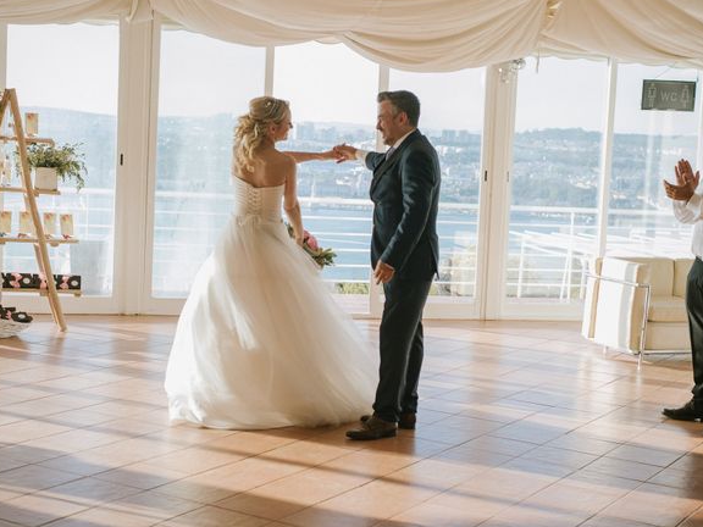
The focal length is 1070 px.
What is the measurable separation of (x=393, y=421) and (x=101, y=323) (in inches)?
158

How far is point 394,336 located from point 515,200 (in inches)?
204

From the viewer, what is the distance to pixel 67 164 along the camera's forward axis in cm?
839

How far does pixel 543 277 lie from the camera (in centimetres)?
1047

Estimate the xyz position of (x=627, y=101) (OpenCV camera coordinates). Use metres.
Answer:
(2.71, -1.58, 10.45)

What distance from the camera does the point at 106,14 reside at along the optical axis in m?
8.42

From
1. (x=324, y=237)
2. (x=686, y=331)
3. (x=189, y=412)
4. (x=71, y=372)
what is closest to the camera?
(x=189, y=412)

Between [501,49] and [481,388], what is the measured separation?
10.9 feet

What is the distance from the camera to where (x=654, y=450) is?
5558 millimetres

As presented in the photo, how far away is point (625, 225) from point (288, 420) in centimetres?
600

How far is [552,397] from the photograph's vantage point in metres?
6.77

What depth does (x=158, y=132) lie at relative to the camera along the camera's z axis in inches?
372

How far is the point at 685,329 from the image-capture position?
834 centimetres

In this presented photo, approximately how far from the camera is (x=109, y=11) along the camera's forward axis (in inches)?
330

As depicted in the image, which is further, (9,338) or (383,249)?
(9,338)

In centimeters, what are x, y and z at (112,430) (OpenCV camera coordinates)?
(-121, 85, 544)

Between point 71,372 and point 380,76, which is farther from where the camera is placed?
point 380,76

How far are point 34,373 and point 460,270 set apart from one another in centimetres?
472

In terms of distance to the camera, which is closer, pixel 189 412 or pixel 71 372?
pixel 189 412

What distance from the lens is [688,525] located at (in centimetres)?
435

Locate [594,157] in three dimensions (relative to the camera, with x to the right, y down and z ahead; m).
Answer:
(2.39, -1.04, 10.48)

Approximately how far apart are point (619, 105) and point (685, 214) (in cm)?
484

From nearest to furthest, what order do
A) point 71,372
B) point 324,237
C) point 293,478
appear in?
1. point 293,478
2. point 71,372
3. point 324,237
